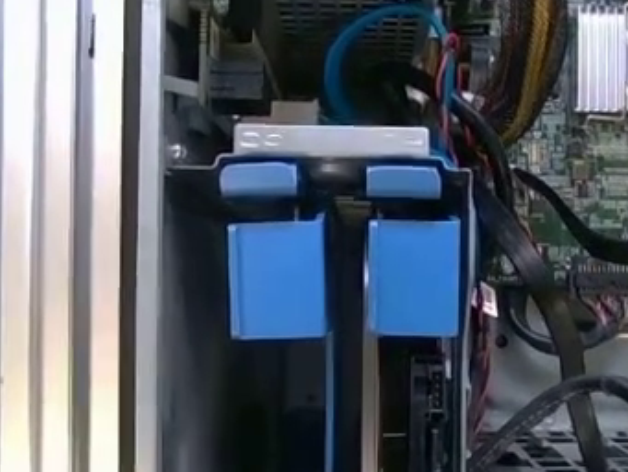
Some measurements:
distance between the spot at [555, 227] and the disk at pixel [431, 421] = 6.1 in
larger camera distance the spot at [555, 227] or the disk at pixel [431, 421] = The spot at [555, 227]
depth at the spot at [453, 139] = 8.8 in
